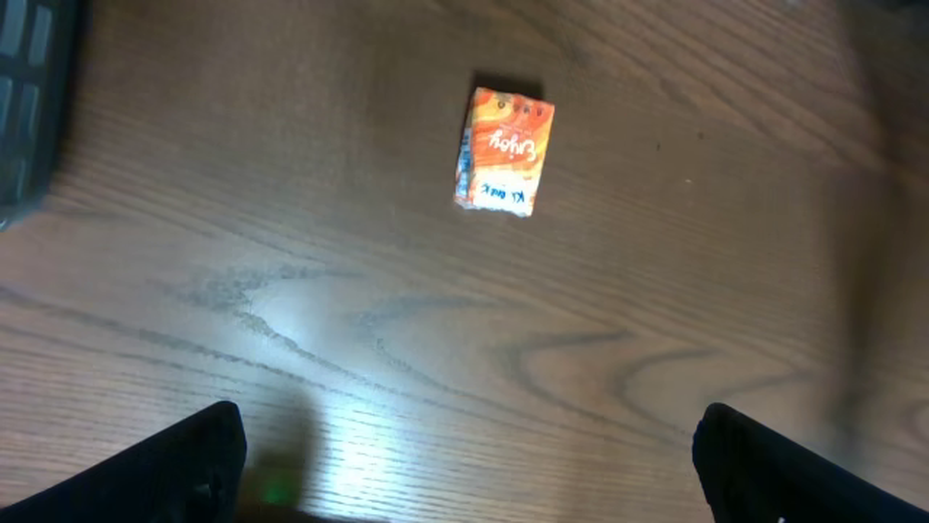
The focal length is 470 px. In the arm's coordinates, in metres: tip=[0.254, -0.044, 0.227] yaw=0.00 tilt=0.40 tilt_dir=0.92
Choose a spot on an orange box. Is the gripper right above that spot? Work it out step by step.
Orange box: at (508, 125)
Spot straight below the gripper: (380, 262)
Gap right in the picture ≈ 0.079 m
Gap up in the picture ≈ 0.090 m
Picture right, in the arm's axes = (cos(yaw), sin(yaw)) = (cos(0.00), sin(0.00)) = (1.000, 0.000)
Picture up, in the arm's axes = (-sin(yaw), cos(yaw)) = (0.000, 1.000)
Move = gap right × picture right + gap up × picture up = 0.079 × (1.000, 0.000) + 0.090 × (0.000, 1.000) = (0.079, 0.090) m
Target = tip + move = (0.254, -0.044) + (0.079, 0.090) = (0.333, 0.046) m
Length of the move = √(0.079² + 0.090²) = 0.120 m
Lined up (within 0.02 m)? 0.120 ≥ 0.02, so no
